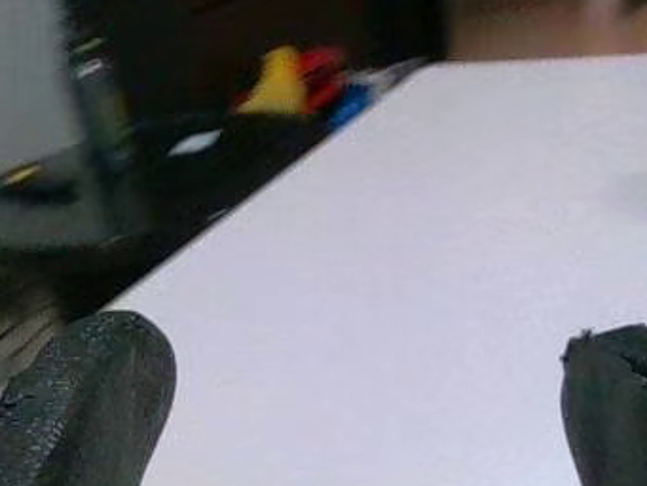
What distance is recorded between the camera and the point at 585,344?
9.6cm

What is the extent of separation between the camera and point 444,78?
2.771 ft

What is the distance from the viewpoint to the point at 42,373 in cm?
7.7

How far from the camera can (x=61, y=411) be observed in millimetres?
70

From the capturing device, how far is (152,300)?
0.451 metres

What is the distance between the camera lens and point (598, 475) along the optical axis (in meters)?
0.089

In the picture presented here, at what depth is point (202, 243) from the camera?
1.698 ft
